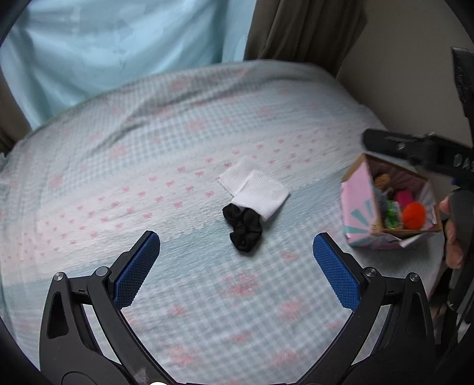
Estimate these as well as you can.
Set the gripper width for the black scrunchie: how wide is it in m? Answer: 0.049 m.
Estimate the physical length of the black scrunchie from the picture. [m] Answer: 0.075 m.
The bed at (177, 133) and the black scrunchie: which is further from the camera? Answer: The bed.
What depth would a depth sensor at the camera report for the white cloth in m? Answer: 0.347 m.
